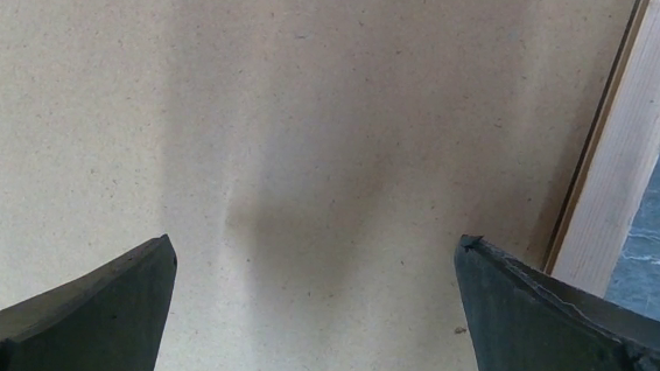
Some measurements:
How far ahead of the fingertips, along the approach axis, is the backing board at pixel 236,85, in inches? About 2.1 inches.
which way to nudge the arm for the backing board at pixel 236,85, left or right Left.
